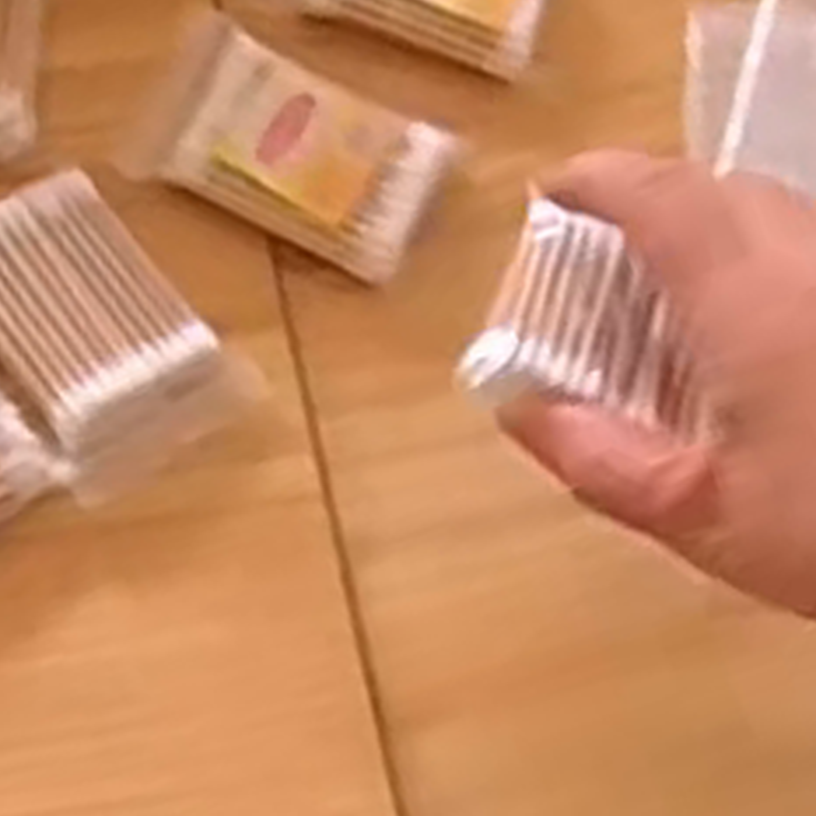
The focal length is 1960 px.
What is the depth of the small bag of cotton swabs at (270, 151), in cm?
58.8
